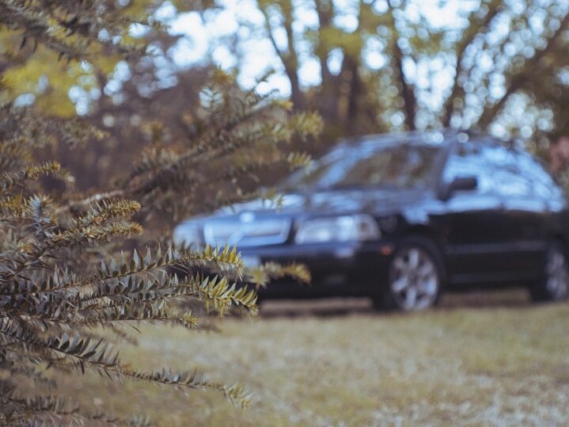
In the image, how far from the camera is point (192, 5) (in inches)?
316

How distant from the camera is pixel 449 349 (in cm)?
565

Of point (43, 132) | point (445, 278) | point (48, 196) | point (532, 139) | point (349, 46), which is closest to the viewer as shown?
point (48, 196)

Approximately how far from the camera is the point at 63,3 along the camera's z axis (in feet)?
9.01

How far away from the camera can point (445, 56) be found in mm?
11944

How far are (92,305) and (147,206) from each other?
3.84ft

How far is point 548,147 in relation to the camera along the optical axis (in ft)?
65.0

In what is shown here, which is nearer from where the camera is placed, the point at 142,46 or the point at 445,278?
the point at 142,46

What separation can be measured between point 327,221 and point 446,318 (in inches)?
48.8

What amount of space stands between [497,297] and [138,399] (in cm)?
704

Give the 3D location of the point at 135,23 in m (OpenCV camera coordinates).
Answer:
(-0.46, -0.58, 2.79)

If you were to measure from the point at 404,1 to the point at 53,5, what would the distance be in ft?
26.0

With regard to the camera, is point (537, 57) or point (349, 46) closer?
point (349, 46)

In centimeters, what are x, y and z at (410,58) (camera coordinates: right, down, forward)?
(168, -207, 1209)

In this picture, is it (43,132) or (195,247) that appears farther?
(43,132)

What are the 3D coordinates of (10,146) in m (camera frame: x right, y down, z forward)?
(-0.90, -0.22, 2.98)

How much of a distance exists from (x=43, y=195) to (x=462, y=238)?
650cm

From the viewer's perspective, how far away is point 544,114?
68.6 ft

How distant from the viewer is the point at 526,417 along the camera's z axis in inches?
153

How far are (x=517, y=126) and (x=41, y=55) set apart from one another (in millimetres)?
16826

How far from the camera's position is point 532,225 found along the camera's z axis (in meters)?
9.35

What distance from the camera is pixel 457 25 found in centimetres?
1147

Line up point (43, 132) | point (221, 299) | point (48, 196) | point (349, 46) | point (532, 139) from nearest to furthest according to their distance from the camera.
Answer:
point (221, 299)
point (48, 196)
point (43, 132)
point (349, 46)
point (532, 139)
